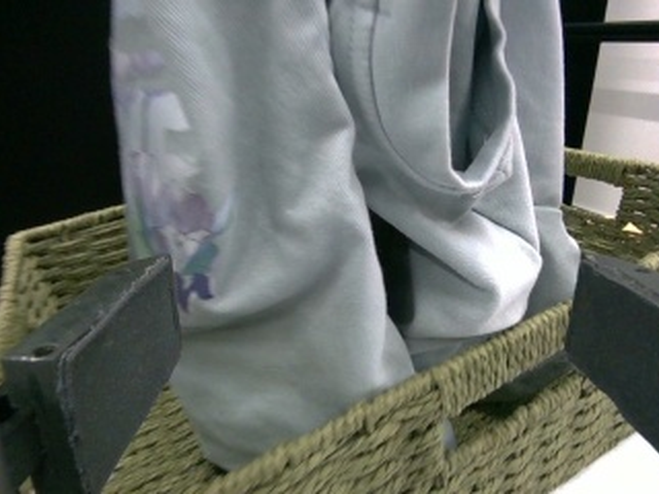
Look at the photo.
Relative to the camera, the hanging garment at [311, 206] sits at a depth of 133 mm.
A straight line from the spot at [375, 315] to the hanging garment at [311, 206] would be 41 mm long.
Looking through the camera, the spot at [427, 229] is about 149 mm away.
Between the spot at [604, 75] and the spot at [200, 93], the lens is nearest to the spot at [200, 93].
